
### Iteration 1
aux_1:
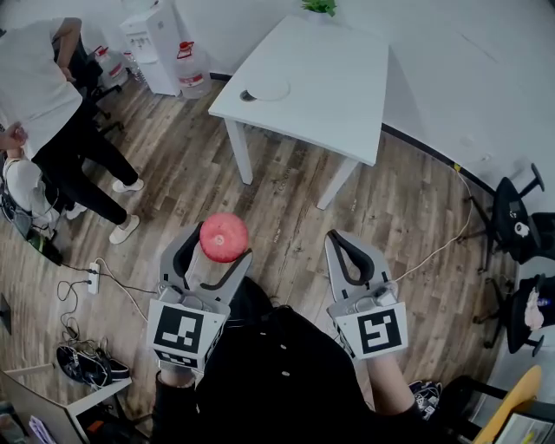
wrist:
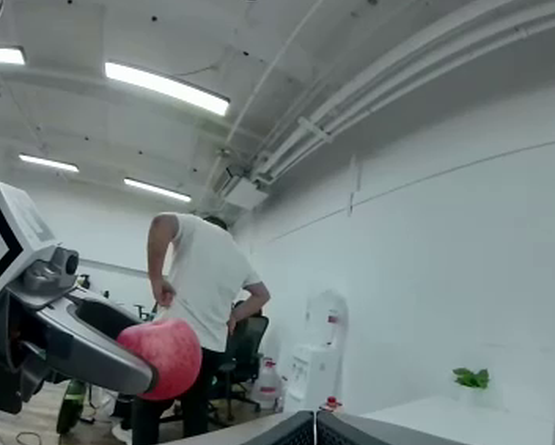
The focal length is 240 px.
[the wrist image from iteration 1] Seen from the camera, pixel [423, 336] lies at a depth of 1.08 meters.
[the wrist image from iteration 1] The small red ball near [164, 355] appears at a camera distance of 0.17 meters.

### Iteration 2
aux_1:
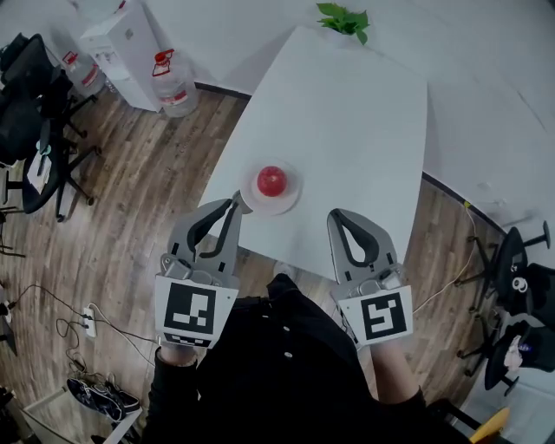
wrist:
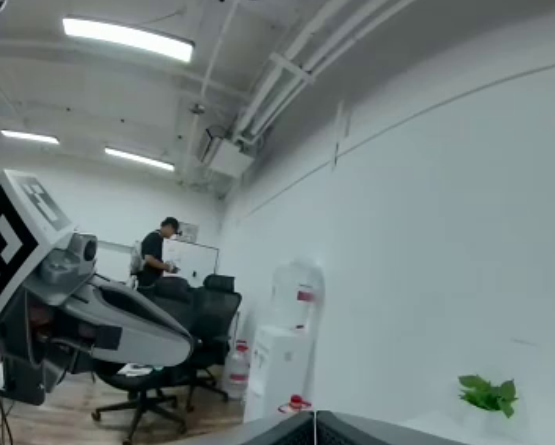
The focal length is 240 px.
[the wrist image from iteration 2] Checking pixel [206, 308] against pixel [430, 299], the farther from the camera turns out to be pixel [206, 308].
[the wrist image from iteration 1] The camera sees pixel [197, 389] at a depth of 1.00 meters.
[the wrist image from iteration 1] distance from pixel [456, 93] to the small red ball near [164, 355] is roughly 2.23 meters
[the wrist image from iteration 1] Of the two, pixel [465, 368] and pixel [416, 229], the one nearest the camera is pixel [465, 368].
